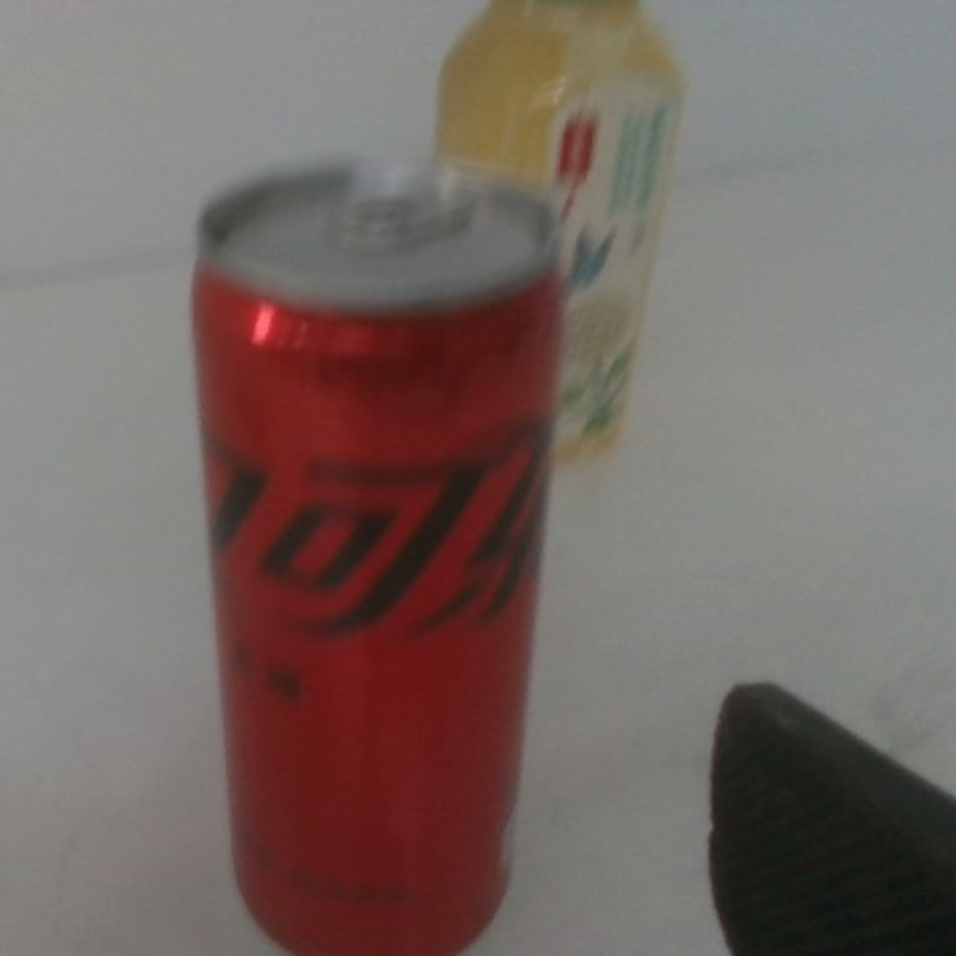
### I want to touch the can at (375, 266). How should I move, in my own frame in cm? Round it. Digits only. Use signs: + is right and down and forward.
(1, -4, 6)

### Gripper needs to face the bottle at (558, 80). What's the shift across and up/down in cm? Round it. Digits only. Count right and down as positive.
(7, -5)

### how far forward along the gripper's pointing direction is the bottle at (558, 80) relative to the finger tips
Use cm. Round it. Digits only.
24

